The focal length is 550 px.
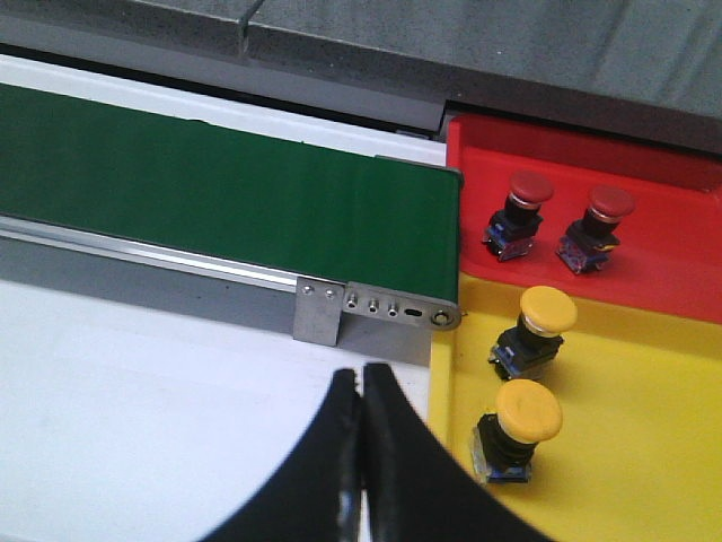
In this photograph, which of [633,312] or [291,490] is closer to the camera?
[291,490]

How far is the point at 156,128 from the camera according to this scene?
46.6cm

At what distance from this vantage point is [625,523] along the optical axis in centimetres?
34.9

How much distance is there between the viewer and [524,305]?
371 mm

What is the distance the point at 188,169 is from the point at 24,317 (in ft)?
0.522

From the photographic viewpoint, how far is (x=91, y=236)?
375 millimetres

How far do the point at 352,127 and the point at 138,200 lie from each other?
0.987ft

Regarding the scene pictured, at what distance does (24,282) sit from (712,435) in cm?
52.0

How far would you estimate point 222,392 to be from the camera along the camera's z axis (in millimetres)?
382

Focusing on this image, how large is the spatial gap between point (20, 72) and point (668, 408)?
717 mm

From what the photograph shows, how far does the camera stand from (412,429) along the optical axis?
86 mm

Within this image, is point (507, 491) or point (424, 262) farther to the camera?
point (424, 262)

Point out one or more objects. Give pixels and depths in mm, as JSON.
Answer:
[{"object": "yellow tray", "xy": [632, 453], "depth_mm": 383}, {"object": "red tray", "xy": [666, 254], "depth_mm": 540}]

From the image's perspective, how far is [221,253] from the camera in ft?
1.234

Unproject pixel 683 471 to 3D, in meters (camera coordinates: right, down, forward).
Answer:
(0.220, 0.144, 0.379)

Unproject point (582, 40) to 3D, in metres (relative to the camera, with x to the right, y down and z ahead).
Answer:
(0.264, -0.255, 0.657)

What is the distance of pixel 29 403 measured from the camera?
36.0cm

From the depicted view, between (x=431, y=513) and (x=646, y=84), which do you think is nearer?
(x=431, y=513)
